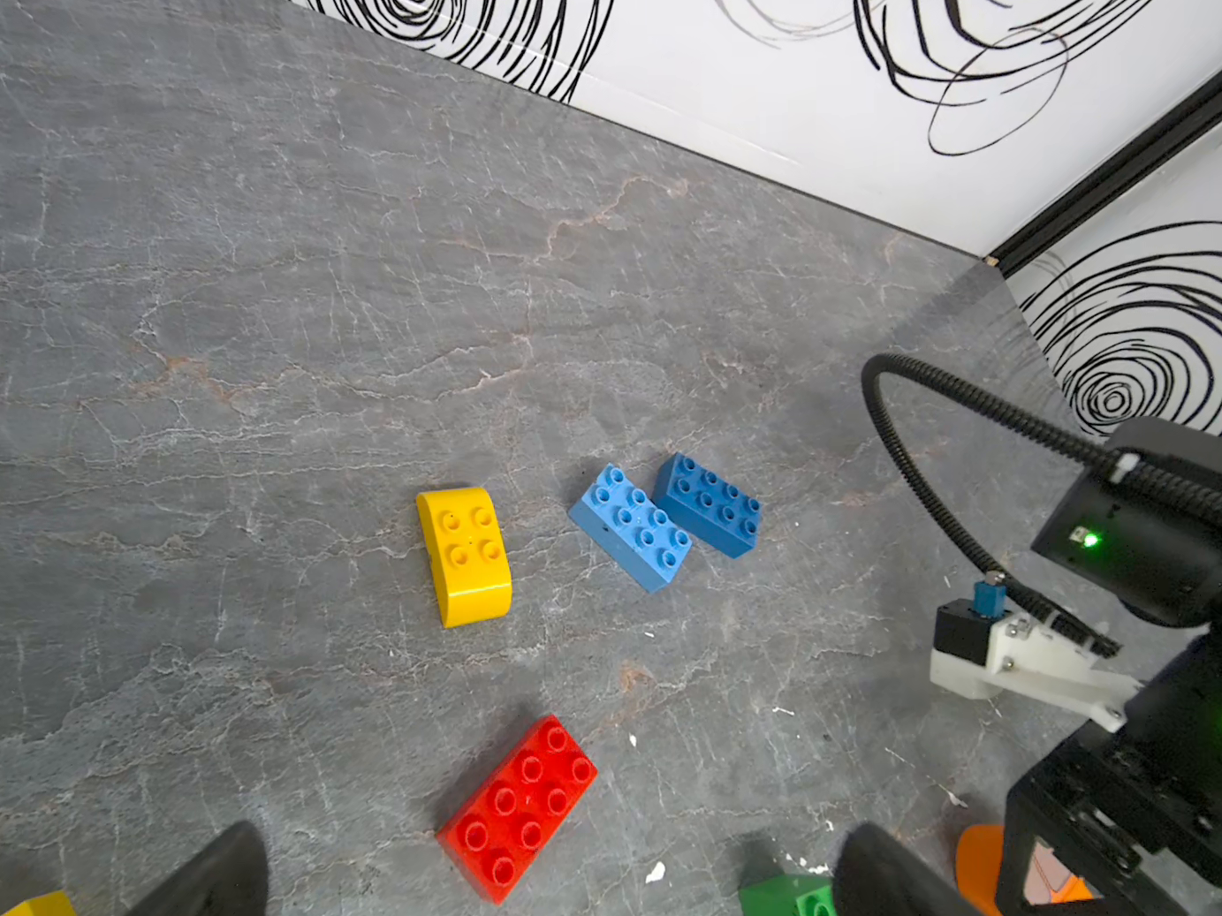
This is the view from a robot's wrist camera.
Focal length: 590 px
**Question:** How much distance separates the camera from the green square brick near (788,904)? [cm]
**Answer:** Approximately 25.6 cm.

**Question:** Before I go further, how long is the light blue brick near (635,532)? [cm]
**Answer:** About 6.3 cm, I think.

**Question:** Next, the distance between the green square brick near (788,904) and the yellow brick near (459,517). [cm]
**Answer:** Best guess: 21.5 cm.

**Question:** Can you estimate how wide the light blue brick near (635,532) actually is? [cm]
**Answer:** My estimate is 3.6 cm.

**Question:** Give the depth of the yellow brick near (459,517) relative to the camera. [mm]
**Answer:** The camera is 278 mm from the yellow brick near (459,517).

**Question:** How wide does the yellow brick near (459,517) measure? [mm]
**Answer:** It's about 34 mm across.

